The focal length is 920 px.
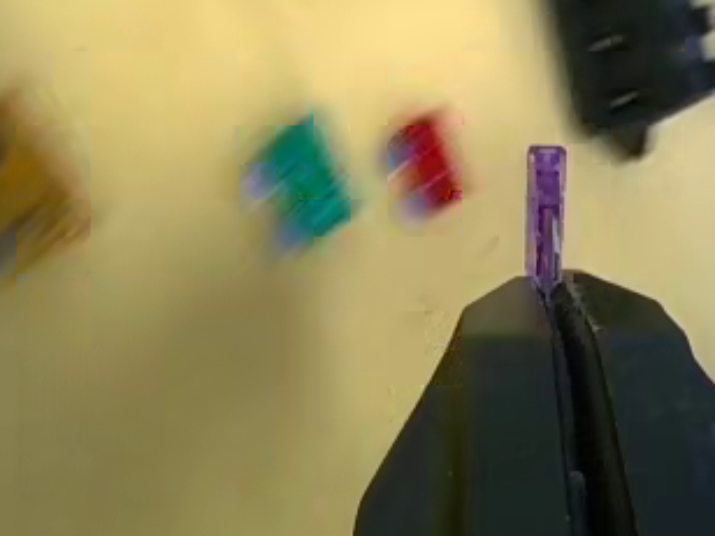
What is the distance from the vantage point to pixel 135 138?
12.5 cm

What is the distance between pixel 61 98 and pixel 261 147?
34 millimetres

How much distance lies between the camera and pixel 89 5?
12.3cm

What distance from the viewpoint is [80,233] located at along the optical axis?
0.374 feet

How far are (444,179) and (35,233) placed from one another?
87 millimetres

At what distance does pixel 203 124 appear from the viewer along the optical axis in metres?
0.135

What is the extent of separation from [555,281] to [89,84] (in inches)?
2.61

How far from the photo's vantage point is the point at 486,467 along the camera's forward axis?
0.065 meters

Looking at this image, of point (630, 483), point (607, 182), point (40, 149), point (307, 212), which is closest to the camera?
point (630, 483)

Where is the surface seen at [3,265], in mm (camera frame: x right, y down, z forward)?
(-40, 0, 108)

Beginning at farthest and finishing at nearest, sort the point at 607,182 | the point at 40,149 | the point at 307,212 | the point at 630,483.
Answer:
the point at 607,182, the point at 307,212, the point at 40,149, the point at 630,483

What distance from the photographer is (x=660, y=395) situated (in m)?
0.069

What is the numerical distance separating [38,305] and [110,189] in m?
0.018

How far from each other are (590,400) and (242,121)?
8.5cm

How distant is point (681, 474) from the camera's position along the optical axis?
2.44 inches

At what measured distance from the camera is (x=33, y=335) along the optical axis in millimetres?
111

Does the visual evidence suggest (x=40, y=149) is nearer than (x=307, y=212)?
Yes

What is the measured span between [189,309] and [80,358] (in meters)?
0.017

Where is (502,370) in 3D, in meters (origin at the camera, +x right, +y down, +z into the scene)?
(0.012, 0.008, 0.073)

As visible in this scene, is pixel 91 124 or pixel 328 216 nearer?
pixel 91 124

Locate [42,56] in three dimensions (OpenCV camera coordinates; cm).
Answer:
(-3.9, -2.6, 11.7)

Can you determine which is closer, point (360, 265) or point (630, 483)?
point (630, 483)

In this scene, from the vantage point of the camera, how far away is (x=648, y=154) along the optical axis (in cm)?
26.4
